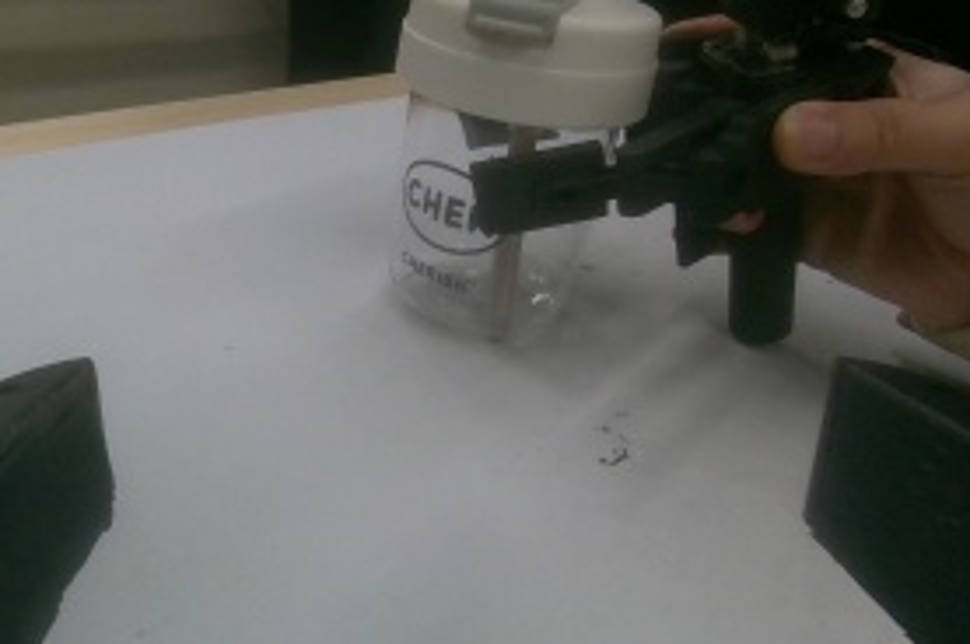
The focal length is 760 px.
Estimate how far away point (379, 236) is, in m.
0.34
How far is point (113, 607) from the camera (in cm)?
17.0
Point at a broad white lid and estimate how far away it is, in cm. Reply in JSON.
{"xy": [530, 50], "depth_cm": 21.1}
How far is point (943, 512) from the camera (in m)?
0.07
